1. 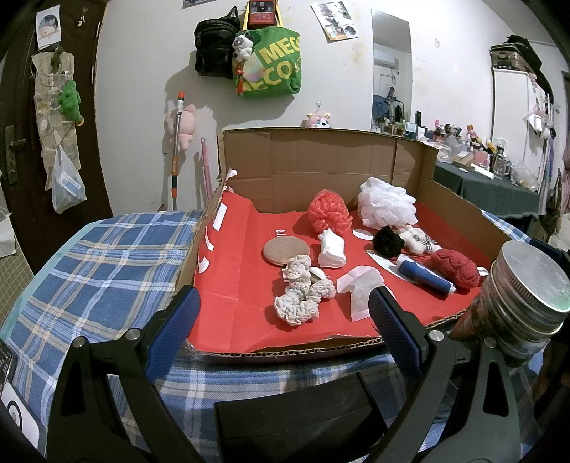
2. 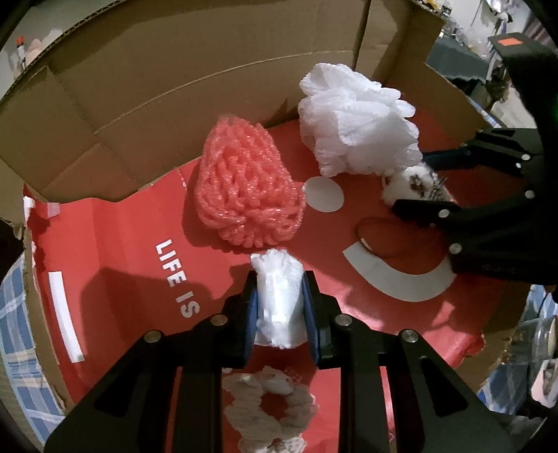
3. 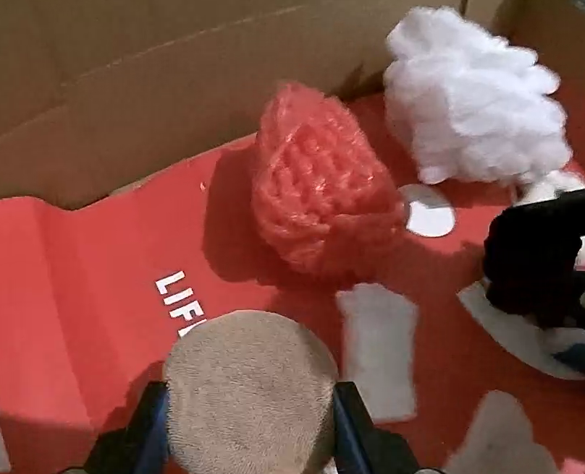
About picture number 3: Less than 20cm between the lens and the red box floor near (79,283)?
Yes
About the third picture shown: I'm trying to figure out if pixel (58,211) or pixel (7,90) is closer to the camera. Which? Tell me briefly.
pixel (7,90)
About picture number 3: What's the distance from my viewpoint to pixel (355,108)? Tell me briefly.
It's roughly 23.7cm from the lens.
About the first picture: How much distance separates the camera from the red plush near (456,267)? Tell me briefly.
Approximately 19.4cm.
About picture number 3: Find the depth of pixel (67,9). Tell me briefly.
Approximately 12.3cm.
